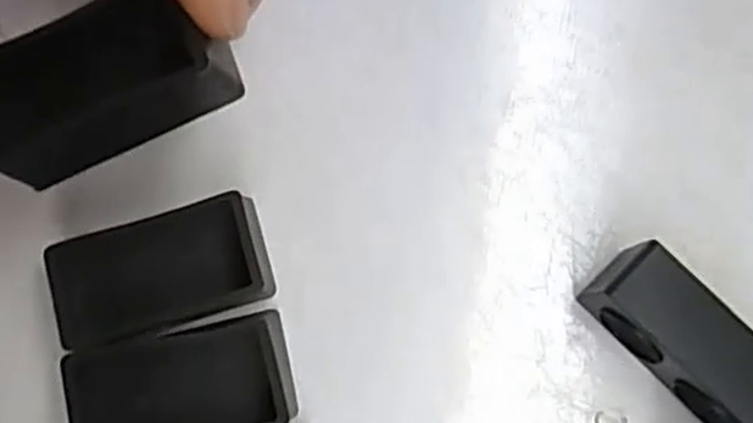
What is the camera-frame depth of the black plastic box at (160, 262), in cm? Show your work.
Edge pixels: (52, 304), (263, 240)
Real span parallel to the image plane ≈ 4.7 cm
Span in pixels = sqrt((263 - 52)^2 + (304 - 240)^2) = 220 px
Focal length ≈ 810 px
Distance from the camera = focal length * real span / span in pixels = 810 * 4.7 / 220 = 17.3 cm
